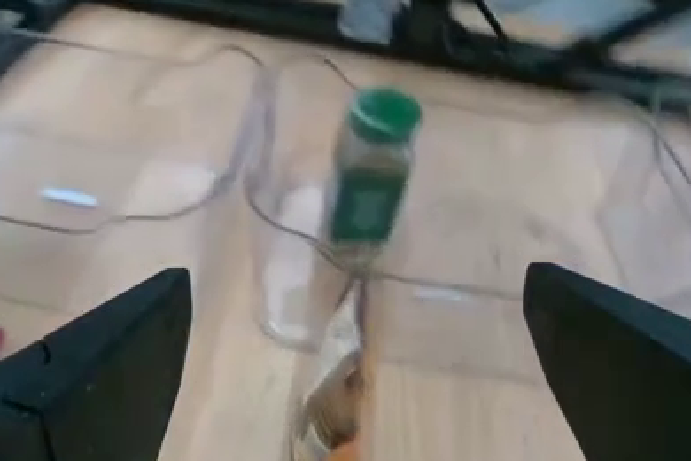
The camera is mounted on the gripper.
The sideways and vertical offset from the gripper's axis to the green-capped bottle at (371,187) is 3 centimeters right and 7 centimeters down.
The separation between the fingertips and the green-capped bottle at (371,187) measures 24 centimeters.
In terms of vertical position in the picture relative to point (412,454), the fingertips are further up.
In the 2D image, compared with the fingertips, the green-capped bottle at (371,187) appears higher.
